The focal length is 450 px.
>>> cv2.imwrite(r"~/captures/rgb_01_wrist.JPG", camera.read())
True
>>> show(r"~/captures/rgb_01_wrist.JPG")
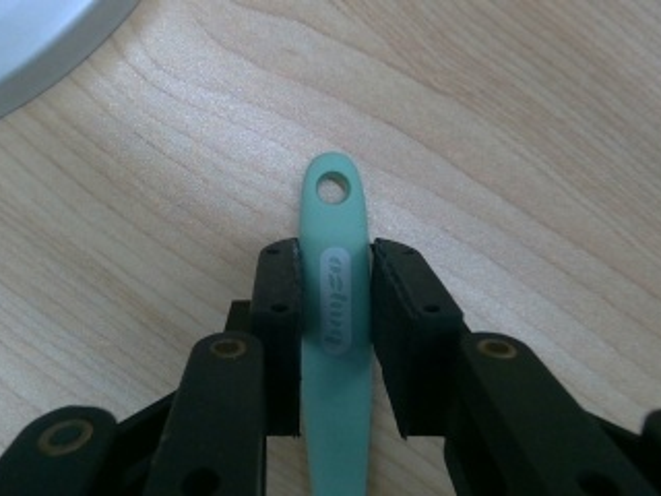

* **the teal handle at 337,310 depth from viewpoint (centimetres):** 9.1
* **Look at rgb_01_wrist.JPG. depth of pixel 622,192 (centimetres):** 11.9
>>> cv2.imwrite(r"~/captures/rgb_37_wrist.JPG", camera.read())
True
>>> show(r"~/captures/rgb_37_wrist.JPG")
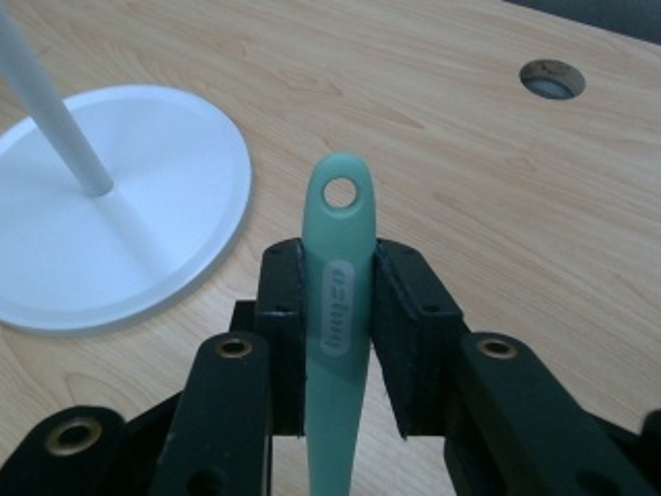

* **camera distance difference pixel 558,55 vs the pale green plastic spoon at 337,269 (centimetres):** 28.9
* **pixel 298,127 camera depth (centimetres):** 34.2
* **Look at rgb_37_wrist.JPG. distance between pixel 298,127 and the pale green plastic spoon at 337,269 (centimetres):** 26.4
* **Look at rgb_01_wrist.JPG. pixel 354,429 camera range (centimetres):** 9.1
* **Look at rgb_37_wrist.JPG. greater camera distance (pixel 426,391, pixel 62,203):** pixel 62,203
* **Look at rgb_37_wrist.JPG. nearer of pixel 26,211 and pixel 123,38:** pixel 26,211
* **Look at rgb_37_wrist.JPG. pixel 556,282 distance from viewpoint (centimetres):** 27.6
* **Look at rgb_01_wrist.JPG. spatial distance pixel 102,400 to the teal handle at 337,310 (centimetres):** 6.6
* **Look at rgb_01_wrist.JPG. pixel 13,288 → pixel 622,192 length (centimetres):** 15.6
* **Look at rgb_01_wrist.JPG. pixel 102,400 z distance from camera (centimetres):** 10.8
